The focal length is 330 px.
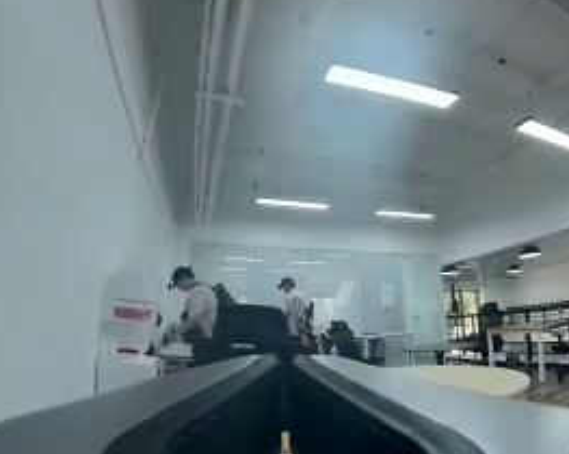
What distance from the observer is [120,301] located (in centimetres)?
160.0

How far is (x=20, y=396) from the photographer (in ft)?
2.436

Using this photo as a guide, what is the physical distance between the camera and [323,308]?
528.7 centimetres

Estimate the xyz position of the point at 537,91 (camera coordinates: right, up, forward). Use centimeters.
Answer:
(323.0, 166.7, 330.7)

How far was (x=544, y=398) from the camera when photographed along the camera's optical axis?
2961 mm

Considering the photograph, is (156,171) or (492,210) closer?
(156,171)

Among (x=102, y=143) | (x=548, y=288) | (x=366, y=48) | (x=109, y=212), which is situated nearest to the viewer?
(x=102, y=143)

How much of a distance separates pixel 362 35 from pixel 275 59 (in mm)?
941

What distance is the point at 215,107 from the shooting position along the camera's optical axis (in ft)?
8.875

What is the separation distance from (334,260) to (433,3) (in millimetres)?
4078

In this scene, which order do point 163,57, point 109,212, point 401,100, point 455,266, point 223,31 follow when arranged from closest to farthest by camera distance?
point 109,212 → point 223,31 → point 163,57 → point 401,100 → point 455,266

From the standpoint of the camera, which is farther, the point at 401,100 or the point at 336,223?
the point at 336,223

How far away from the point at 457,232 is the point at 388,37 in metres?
4.085

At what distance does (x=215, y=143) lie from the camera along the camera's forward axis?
3205 mm

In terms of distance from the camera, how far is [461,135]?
4409mm

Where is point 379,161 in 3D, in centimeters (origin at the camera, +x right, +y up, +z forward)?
(162.3, 111.5, 535.4)

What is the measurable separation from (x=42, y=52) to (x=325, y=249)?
5.076m

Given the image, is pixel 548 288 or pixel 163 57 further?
pixel 548 288

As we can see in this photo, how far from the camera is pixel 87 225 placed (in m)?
1.303

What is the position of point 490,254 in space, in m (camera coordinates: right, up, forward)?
(3.569, -0.524, 5.148)

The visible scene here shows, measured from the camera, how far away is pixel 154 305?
5.489ft

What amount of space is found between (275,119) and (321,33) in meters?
1.602

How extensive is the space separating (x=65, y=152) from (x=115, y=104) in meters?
0.578
